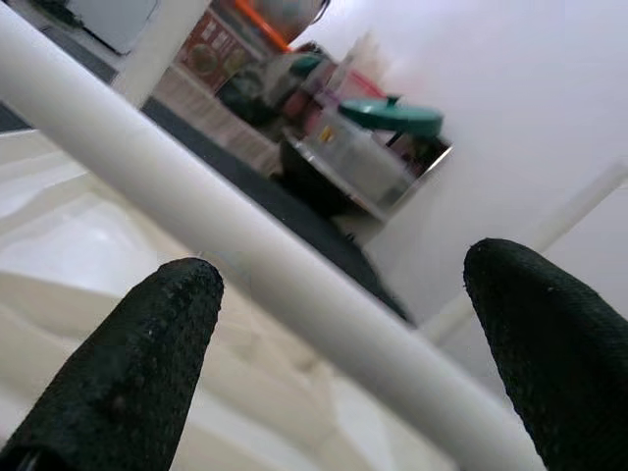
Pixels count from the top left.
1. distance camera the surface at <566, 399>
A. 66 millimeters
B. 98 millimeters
A
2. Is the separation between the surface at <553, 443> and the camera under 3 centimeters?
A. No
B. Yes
A
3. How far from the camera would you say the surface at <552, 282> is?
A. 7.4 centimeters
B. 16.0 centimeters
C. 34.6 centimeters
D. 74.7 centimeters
A
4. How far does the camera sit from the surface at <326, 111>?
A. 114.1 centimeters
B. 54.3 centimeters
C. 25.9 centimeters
A
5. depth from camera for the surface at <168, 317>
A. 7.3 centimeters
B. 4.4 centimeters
A
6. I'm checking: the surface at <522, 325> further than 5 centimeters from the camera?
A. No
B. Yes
B
